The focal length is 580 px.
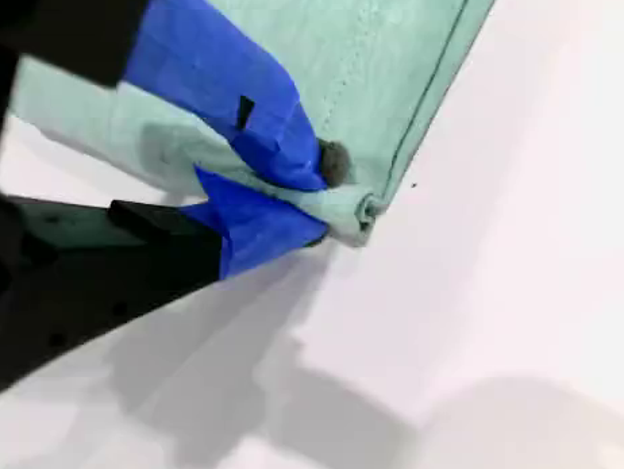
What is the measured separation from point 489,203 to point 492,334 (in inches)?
0.98

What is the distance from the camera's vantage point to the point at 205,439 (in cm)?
11.9

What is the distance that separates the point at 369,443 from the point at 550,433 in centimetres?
3.1

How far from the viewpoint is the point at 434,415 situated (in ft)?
0.326

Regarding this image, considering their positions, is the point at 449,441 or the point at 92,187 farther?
the point at 92,187

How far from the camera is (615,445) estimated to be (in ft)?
0.284

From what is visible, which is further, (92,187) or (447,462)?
(92,187)

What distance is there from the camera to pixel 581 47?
0.096m

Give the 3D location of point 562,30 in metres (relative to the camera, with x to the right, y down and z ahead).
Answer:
(0.043, -0.039, 0.097)

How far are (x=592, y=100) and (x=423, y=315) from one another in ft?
0.162

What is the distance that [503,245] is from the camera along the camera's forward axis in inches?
3.83

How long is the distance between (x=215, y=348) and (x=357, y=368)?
31 millimetres

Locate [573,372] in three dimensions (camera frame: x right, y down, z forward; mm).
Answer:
(42, 24, 90)

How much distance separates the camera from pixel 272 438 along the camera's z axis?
112mm

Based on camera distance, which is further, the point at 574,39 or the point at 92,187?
the point at 92,187

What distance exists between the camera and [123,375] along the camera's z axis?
12.9 cm

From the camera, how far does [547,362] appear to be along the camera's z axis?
0.092m

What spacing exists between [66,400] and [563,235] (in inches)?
4.36

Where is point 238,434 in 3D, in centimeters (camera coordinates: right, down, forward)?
(-1.4, 4.3, 11.6)

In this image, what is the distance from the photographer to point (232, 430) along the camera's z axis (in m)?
0.116
